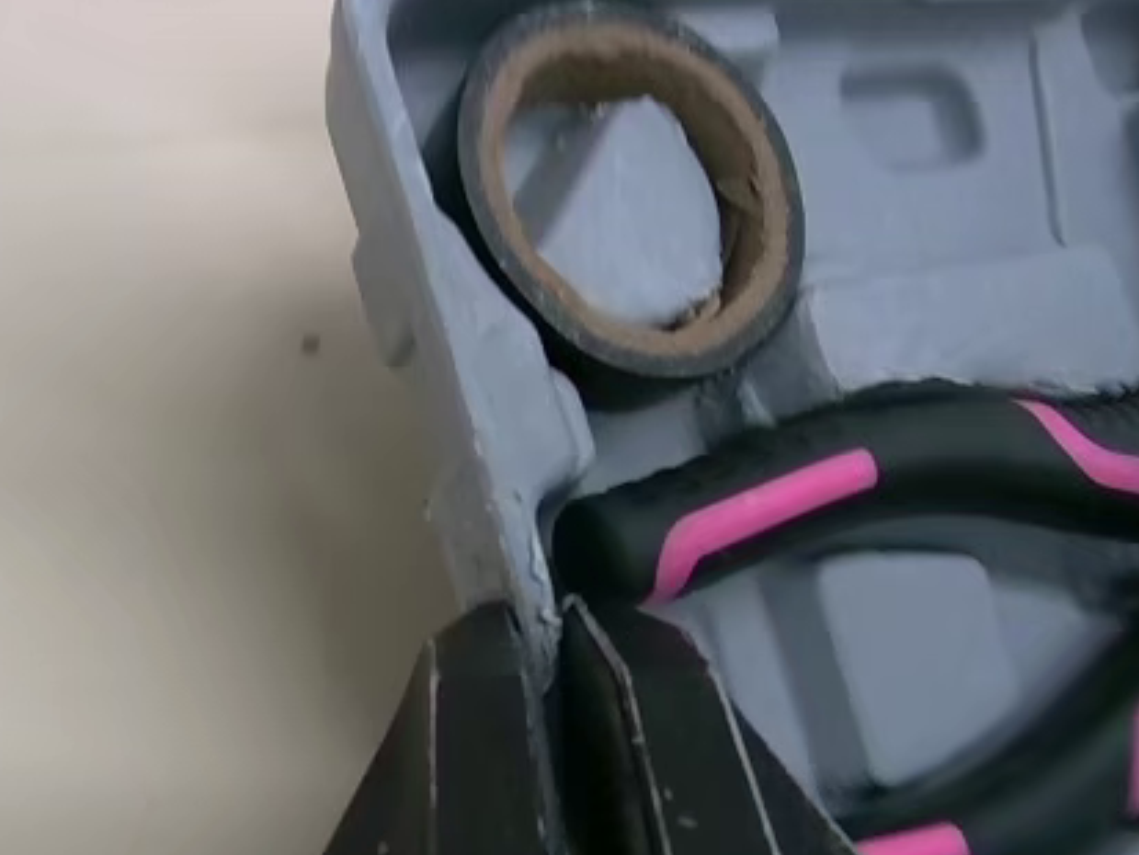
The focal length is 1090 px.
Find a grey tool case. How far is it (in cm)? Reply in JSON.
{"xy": [1030, 216], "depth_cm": 14.2}
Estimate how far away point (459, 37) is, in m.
0.111
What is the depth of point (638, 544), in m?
0.098
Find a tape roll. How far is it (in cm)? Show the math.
Location: (588, 51)
Opposite edges: (536, 11), (728, 368)
Size in pixels = √((728 - 536)² + (368 - 11)²) = 405 px
Actual size ≈ 4.0 cm
Depth = focal length · actual size / size in pixels = 1090 · 4.0 / 405 = 10.8 cm
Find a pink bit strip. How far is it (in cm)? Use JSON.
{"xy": [820, 484], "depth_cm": 10.8}
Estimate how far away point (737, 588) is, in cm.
11.6
